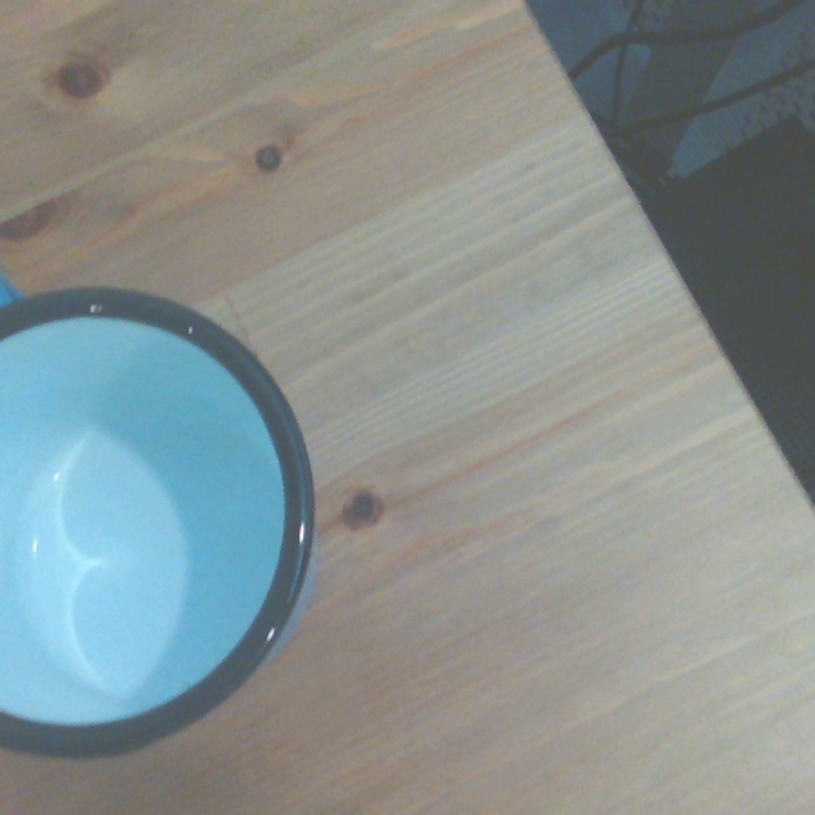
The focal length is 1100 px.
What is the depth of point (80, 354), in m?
0.24
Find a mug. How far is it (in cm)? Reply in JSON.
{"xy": [86, 503], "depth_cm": 29.6}
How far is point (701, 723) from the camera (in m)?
0.29
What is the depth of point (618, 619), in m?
0.29
